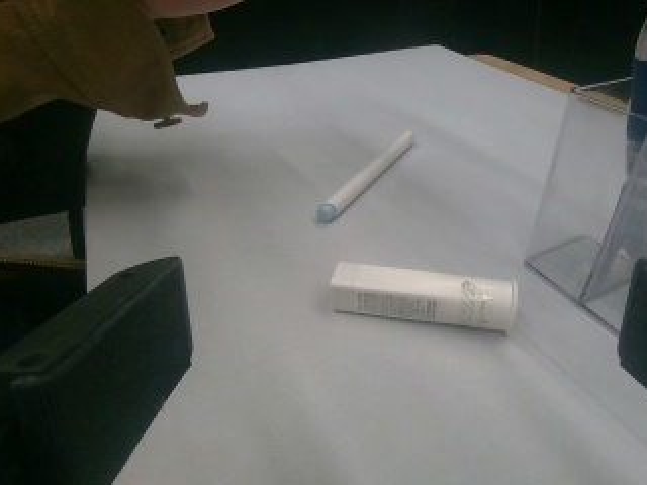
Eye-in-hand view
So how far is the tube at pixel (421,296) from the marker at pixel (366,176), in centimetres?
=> 14.0 centimetres
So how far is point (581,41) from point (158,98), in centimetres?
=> 148.9 centimetres
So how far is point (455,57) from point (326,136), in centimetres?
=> 32.9 centimetres
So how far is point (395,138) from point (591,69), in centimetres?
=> 134.6 centimetres
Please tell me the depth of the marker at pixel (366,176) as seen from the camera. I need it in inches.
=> 12.7 inches
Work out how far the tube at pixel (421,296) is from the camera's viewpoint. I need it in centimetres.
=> 20.5 centimetres
